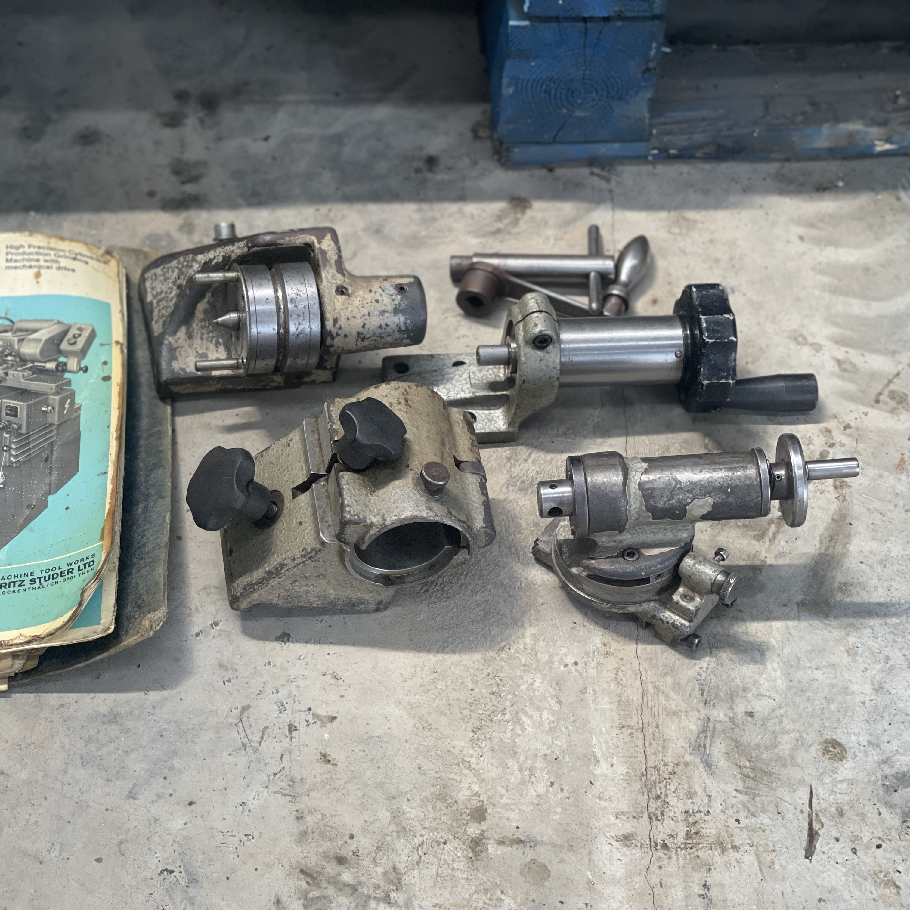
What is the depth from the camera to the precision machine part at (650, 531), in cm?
120.3
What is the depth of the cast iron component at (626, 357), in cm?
128.6
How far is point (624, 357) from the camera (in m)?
1.248
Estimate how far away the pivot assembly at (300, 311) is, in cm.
131.8
